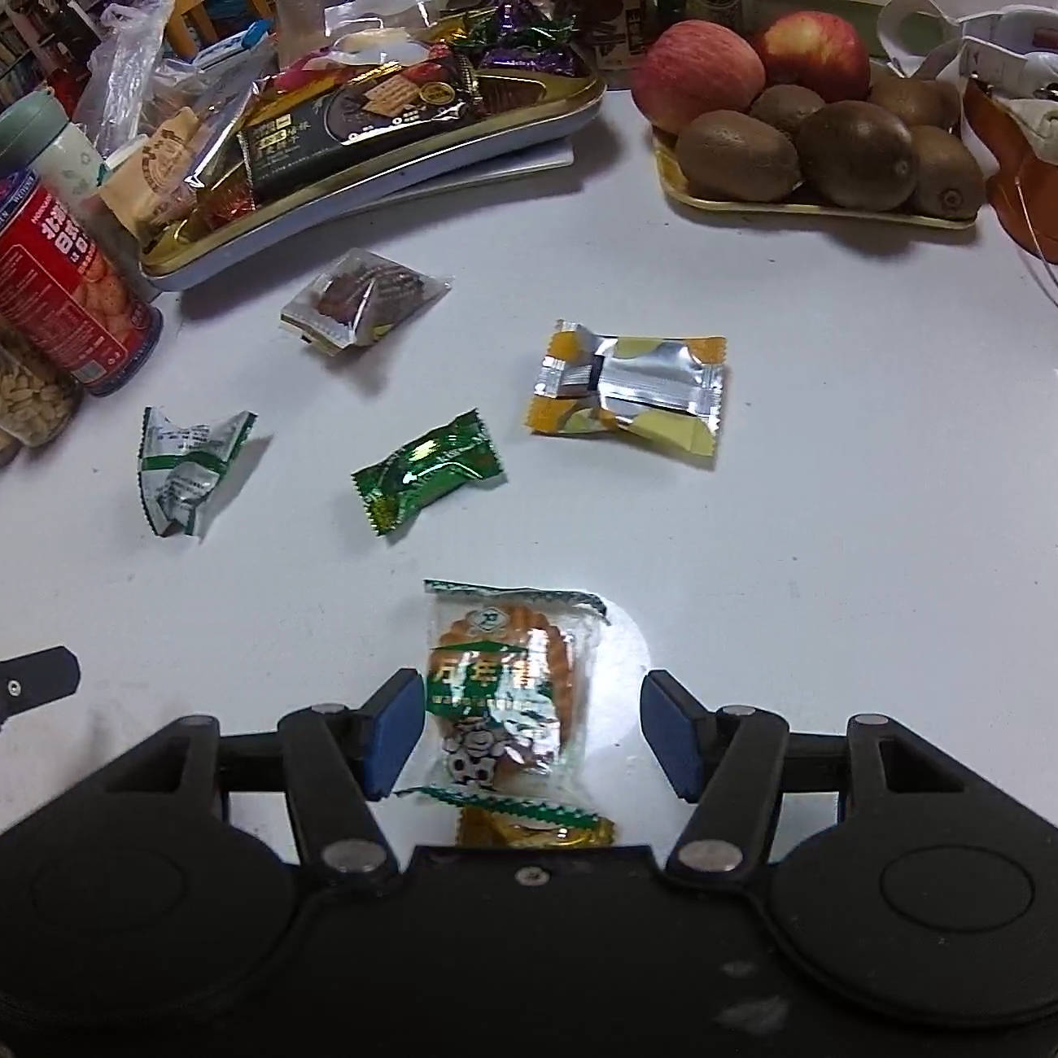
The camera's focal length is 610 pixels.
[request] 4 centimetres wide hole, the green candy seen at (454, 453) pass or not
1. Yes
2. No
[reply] 1. Yes
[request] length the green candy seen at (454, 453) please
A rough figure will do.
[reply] 6 centimetres
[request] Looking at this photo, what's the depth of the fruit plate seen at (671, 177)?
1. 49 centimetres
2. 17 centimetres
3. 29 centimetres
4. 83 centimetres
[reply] 3. 29 centimetres
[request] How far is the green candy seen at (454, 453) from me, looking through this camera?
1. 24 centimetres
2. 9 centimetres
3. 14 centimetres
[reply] 1. 24 centimetres
